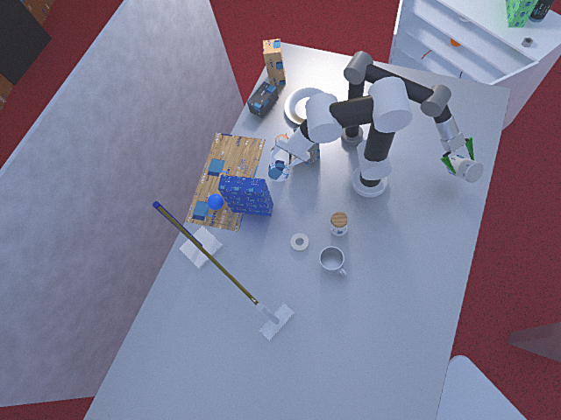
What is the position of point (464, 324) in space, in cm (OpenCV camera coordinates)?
(96.3, 60.0, 197.5)

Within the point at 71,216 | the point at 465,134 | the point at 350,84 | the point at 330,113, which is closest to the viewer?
the point at 330,113

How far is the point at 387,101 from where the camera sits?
102.2cm

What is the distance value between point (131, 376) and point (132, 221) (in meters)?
0.725

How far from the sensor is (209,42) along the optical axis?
75.88 inches

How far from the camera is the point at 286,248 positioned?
1447mm

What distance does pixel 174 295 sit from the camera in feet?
4.692

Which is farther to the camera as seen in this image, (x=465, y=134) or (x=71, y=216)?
(x=465, y=134)

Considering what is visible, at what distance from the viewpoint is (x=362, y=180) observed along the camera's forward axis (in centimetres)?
145.3

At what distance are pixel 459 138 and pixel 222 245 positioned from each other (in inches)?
37.19

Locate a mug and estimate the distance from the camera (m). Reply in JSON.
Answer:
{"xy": [332, 262], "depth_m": 1.401}

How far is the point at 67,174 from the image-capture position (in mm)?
1350

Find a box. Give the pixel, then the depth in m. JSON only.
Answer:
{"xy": [246, 195], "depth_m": 1.350}

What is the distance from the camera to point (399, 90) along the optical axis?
103.4 cm

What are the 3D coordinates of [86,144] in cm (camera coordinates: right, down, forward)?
(-71.6, -24.1, 138.7)

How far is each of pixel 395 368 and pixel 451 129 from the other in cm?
81.7

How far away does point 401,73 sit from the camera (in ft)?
5.589

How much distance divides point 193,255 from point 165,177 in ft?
2.057

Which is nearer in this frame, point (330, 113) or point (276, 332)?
point (330, 113)
